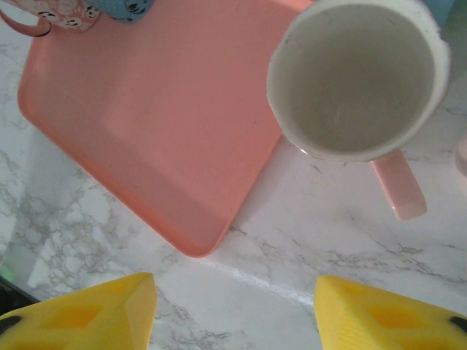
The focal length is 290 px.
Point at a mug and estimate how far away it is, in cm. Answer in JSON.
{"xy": [359, 69], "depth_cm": 21.1}
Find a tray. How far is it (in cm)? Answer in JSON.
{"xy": [155, 102], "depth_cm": 32.4}
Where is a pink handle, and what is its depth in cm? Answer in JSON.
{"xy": [401, 187], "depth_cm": 14.1}
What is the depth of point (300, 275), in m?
0.27
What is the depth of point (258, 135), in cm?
27.3
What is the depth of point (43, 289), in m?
0.43
